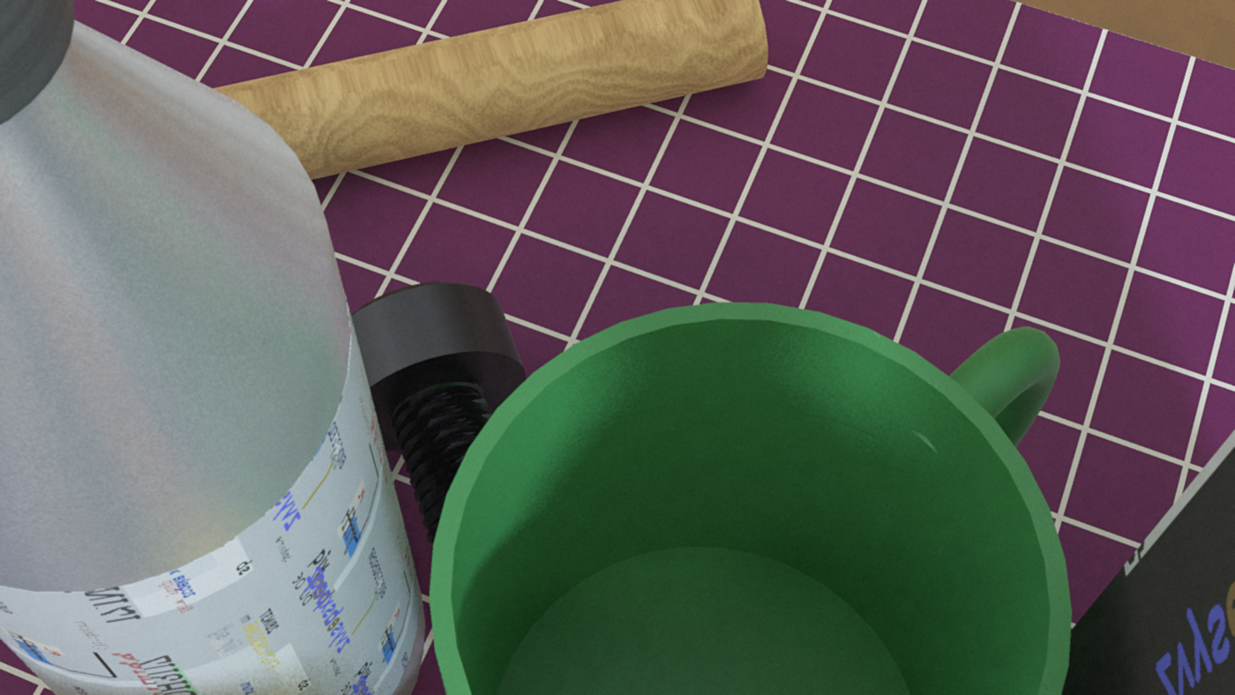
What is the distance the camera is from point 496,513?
25.5 centimetres

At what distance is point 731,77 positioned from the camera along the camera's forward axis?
37.7cm

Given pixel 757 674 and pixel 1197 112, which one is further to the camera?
pixel 1197 112

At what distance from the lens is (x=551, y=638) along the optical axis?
1.050ft

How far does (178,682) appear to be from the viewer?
0.780 feet

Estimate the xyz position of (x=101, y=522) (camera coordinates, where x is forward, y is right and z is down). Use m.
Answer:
(0.186, -0.060, 0.020)

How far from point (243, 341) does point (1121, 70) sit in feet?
0.902

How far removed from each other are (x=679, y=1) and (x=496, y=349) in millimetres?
103

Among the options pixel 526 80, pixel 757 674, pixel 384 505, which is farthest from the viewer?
pixel 526 80

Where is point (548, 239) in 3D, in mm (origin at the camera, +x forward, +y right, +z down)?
(369, -16, -25)

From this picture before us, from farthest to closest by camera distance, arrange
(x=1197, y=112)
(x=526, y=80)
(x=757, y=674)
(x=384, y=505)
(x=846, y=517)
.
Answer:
(x=1197, y=112) → (x=526, y=80) → (x=757, y=674) → (x=846, y=517) → (x=384, y=505)

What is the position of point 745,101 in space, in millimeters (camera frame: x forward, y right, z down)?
(389, 31, -59)

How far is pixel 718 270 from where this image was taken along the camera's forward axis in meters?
0.366

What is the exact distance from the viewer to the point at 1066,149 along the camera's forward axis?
1.260ft

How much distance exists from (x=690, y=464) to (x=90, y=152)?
5.86 inches

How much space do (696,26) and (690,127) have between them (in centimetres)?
2.6

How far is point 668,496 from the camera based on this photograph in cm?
30.5

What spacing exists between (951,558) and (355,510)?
100 millimetres

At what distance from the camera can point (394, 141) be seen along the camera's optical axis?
1.188 feet

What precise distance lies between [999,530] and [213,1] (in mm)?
249

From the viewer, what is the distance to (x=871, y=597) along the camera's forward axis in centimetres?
31.3

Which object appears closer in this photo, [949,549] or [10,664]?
[949,549]

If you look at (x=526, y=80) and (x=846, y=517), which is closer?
(x=846, y=517)
